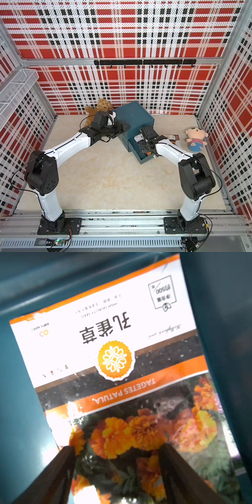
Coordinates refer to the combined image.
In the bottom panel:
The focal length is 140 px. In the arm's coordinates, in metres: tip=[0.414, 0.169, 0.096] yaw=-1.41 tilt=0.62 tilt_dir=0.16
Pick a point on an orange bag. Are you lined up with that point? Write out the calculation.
Orange bag: pixel (109, 356)
Where the gripper would land if lowered vertically: (115, 456)
Gap right in the picture ≈ -0.004 m
Gap up in the picture ≈ 0.061 m
Picture right, in the arm's axes = (cos(yaw), sin(yaw)) = (cos(-1.41), sin(-1.41)) = (0.160, -0.987)
Picture up, in the arm's axes = (-sin(yaw), cos(yaw)) = (0.987, 0.160)
Move = gap right × picture right + gap up × picture up = -0.004 × (0.160, -0.987) + 0.061 × (0.987, 0.160) = (0.060, 0.014) m
Target = tip + move = (0.414, 0.169) + (0.060, 0.014) = (0.474, 0.183) m
Length of the move = √(0.060² + 0.014²) = 0.062 m
Lined up (within 0.02 m)? 0.062 ≥ 0.02, so no
